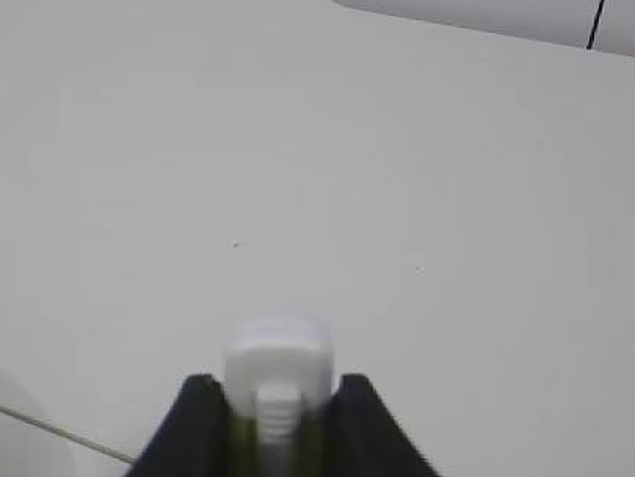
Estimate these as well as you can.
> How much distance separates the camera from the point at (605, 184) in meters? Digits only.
0.578
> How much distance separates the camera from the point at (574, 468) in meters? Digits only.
0.381
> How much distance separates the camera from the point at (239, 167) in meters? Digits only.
0.581
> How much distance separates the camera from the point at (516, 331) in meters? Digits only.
0.452
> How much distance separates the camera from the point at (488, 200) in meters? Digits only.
0.557
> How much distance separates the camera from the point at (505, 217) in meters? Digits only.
0.540
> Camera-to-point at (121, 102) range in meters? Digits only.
0.652
